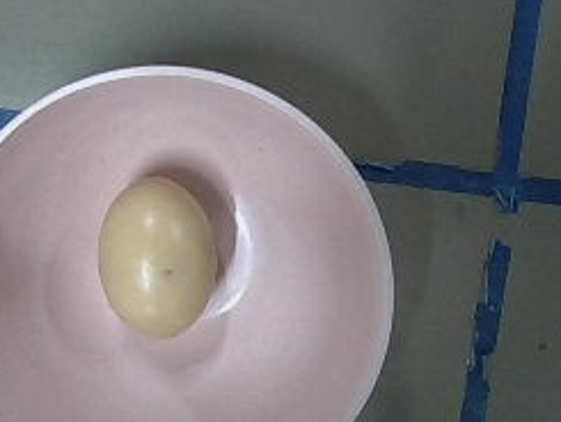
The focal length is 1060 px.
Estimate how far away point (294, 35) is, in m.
0.381
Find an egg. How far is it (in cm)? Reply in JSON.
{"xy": [154, 241], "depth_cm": 36.1}
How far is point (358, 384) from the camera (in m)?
0.356
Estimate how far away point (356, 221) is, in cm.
34.0
